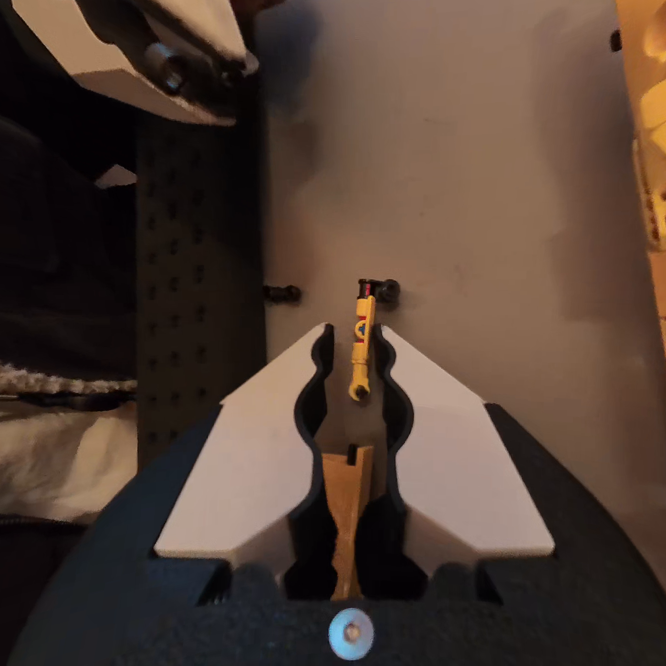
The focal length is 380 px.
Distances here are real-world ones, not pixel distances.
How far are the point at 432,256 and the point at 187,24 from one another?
100 millimetres

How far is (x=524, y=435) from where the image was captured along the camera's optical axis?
0.081m

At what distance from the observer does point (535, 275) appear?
12.7 cm

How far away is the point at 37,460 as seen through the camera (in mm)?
237

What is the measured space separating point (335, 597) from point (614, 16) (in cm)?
21.9

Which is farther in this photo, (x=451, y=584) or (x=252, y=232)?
(x=252, y=232)

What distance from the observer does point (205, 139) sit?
0.223 meters

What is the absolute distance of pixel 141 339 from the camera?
0.788 feet

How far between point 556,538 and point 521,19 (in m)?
0.170

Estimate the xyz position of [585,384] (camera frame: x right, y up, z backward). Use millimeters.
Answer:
(79, -16, -113)

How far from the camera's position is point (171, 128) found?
246 mm

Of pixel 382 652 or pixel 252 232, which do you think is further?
pixel 252 232

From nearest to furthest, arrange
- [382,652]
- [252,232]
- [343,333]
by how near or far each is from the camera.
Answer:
[382,652]
[343,333]
[252,232]

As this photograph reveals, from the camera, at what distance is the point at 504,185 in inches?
5.45

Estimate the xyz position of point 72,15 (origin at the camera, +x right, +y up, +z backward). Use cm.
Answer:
(-6.6, 8.1, -11.3)

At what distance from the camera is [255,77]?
0.230m

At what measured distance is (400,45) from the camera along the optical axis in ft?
0.575

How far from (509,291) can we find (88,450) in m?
0.264

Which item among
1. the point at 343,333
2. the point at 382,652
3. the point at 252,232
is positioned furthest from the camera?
the point at 252,232

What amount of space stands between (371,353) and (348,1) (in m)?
0.168

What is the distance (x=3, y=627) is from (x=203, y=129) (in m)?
0.270

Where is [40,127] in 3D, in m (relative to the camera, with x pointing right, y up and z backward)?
(-0.202, 0.141, -0.300)
